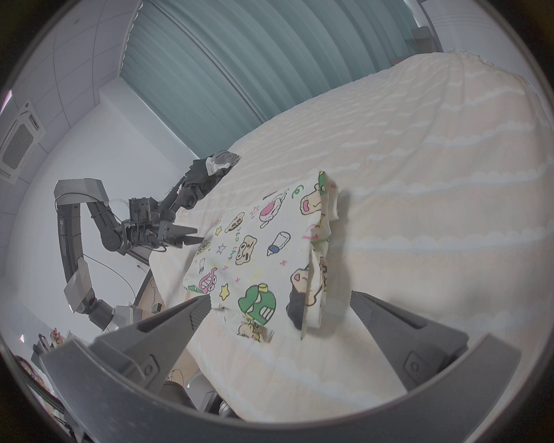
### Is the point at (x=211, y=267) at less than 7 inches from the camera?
no

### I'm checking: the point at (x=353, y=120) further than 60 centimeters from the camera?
no

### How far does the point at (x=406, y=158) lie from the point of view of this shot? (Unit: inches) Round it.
7

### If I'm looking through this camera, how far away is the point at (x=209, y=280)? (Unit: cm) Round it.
22

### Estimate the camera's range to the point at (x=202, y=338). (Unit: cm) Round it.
20

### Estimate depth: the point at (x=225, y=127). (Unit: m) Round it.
1.77

